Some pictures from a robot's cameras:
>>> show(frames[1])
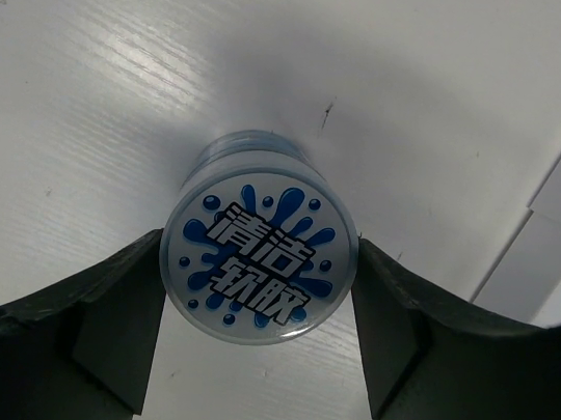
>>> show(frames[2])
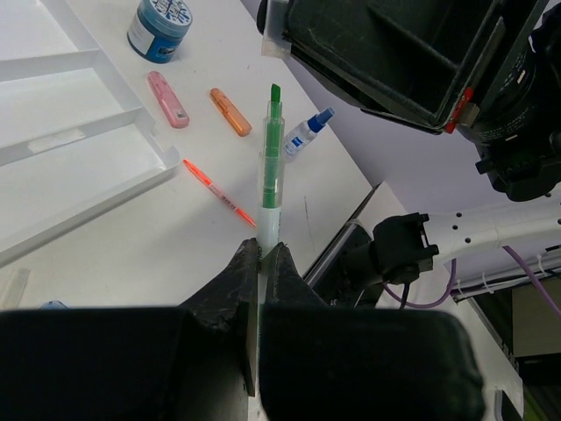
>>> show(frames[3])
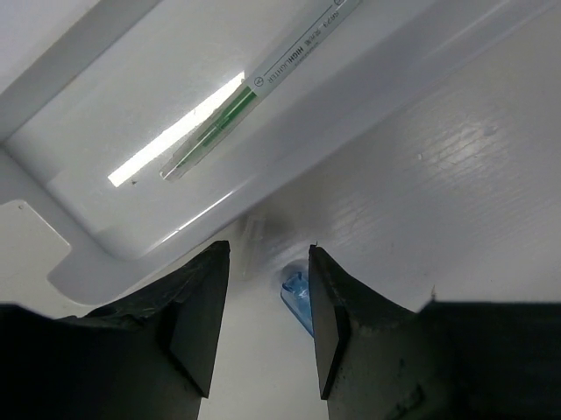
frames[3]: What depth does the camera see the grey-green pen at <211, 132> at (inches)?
From where the picture was taken, the grey-green pen at <211, 132> is about 6 inches away.
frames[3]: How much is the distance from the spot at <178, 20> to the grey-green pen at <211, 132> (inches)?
The distance of the spot at <178, 20> from the grey-green pen at <211, 132> is about 2 inches.
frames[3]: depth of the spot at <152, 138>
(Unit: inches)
The spot at <152, 138> has a depth from the camera of 6 inches.
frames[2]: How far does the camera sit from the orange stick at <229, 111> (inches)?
Along the camera's viewing axis, the orange stick at <229, 111> is 21 inches out.
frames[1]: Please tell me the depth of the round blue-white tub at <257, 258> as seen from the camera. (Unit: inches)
The distance from the camera to the round blue-white tub at <257, 258> is 5 inches.
